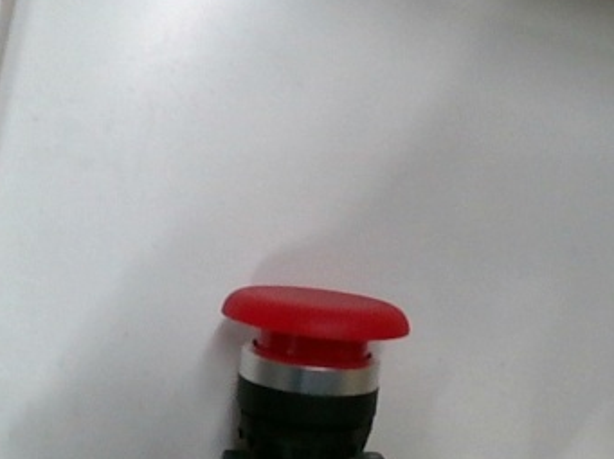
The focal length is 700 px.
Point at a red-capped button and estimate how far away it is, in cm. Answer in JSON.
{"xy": [310, 326], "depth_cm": 12.9}
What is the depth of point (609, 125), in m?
0.178
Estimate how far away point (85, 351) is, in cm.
15.2
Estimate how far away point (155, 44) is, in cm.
15.3
